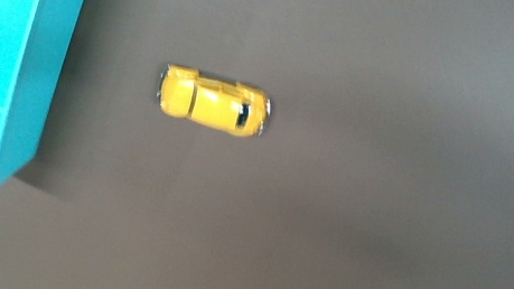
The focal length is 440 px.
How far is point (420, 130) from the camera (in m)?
0.421
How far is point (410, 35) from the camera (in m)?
0.391
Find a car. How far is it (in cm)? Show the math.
Location: (215, 102)
Edges: (160, 85), (267, 118)
Size in the image = sqrt((267 - 160)^2 + (118 - 85)^2) = 112 px
Physical size ≈ 11.0 cm
Depth = focal length * physical size / size in the image = 440 * 11.0 / 112 = 43.2 cm
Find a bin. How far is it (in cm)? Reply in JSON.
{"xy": [22, 121], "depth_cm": 41.7}
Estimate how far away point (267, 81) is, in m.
0.427
